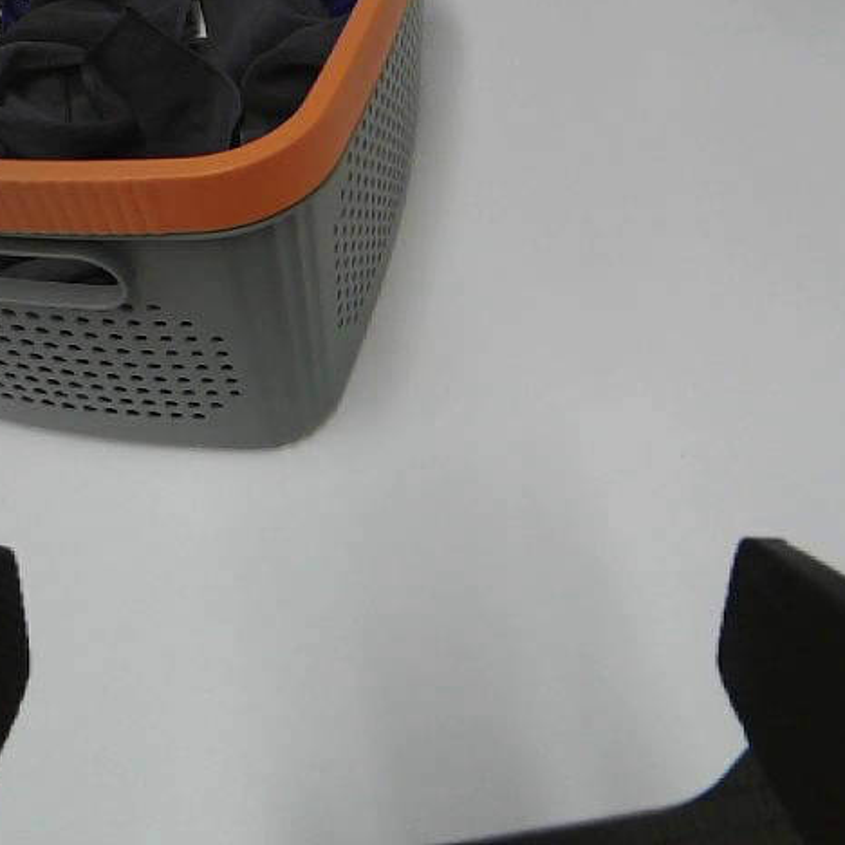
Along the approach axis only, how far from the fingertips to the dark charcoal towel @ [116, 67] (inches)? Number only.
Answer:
15.4
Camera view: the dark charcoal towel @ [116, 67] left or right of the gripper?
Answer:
left
